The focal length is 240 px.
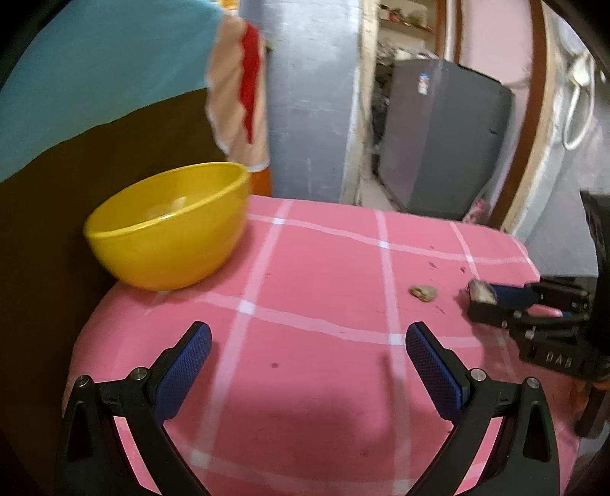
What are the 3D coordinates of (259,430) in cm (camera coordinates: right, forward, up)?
(-2.4, 9.3, -8.8)

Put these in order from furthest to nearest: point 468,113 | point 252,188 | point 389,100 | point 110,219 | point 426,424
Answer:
1. point 389,100
2. point 468,113
3. point 252,188
4. point 110,219
5. point 426,424

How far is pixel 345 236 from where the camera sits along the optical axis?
21.6cm

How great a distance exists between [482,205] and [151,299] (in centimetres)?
129.9

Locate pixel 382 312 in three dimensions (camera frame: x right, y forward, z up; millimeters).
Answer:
(55, 159, -40)

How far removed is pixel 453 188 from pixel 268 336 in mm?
1169

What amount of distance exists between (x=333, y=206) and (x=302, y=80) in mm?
393

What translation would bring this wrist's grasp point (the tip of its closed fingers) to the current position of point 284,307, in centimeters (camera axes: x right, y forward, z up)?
(-1.4, 2.2, 0.1)

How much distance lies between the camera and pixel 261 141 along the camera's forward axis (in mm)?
386

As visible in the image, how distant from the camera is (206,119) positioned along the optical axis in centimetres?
23.6

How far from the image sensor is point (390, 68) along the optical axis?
0.965 metres

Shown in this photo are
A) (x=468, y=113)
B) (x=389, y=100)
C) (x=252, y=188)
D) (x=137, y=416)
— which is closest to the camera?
(x=137, y=416)

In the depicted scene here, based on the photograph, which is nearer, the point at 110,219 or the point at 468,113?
the point at 110,219

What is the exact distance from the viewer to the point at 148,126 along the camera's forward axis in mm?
146

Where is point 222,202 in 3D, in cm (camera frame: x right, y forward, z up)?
(-4.7, 12.4, 3.1)

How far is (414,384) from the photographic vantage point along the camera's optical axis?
0.116 m

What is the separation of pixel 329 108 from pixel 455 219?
0.968 meters

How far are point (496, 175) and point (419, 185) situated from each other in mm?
444

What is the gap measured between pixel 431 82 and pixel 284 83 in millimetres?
667

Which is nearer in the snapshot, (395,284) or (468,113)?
(395,284)

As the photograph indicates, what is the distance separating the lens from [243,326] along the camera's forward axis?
137mm

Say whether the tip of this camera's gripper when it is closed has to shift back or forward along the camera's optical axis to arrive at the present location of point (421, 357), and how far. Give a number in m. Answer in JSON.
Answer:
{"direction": "back", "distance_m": 0.043}

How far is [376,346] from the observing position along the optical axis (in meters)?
0.138

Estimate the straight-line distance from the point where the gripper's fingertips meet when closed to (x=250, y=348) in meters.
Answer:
0.038

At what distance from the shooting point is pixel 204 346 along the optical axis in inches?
3.97

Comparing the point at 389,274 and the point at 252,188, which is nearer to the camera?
the point at 389,274

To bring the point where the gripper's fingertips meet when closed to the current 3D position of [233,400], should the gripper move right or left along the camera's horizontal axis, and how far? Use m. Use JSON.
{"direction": "left", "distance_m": 0.038}
